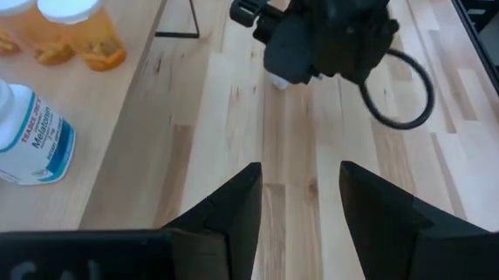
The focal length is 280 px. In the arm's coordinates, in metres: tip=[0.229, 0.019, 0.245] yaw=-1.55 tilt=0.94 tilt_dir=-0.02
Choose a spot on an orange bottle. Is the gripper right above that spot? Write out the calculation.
Orange bottle: at (69, 2)
Spot straight below the gripper: (272, 268)
Offset right in the image ≈ -0.174 m
Offset up in the image ≈ 0.162 m
Image right, in the arm's axes = (cos(yaw), sin(yaw)) = (cos(-1.55), sin(-1.55)) = (0.021, -1.000)
Image up, in the arm's axes = (-sin(yaw), cos(yaw)) = (1.000, 0.021)
Move = offset right × image right + offset up × image up = -0.174 × (0.021, -1.000) + 0.162 × (1.000, 0.021) = (0.158, 0.177) m
Target = tip + move = (0.229, 0.019) + (0.158, 0.177) = (0.387, 0.196) m
Length of the move = √(0.158² + 0.177²) = 0.237 m
Lined up (within 0.02 m)? 0.237 ≥ 0.02, so no
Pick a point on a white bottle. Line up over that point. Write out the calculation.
White bottle: at (34, 136)
Spot straight below the gripper: (272, 268)
Offset right in the image ≈ -0.164 m
Offset up in the image ≈ 0.051 m
Image right, in the arm's axes = (cos(yaw), sin(yaw)) = (cos(-1.55), sin(-1.55)) = (0.021, -1.000)
Image up, in the arm's axes = (-sin(yaw), cos(yaw)) = (1.000, 0.021)
Move = offset right × image right + offset up × image up = -0.164 × (0.021, -1.000) + 0.051 × (1.000, 0.021) = (0.048, 0.165) m
Target = tip + move = (0.229, 0.019) + (0.048, 0.165) = (0.277, 0.184) m
Length of the move = √(0.048² + 0.165²) = 0.172 m
Lined up to begin with (within 0.02 m)? 0.172 ≥ 0.02, so no
